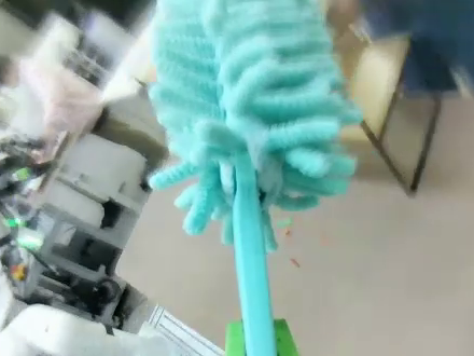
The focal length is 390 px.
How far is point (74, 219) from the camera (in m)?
2.32
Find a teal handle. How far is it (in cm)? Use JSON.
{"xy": [247, 220], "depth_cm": 14.5}
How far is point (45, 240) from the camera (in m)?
2.16
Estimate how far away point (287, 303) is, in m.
0.70
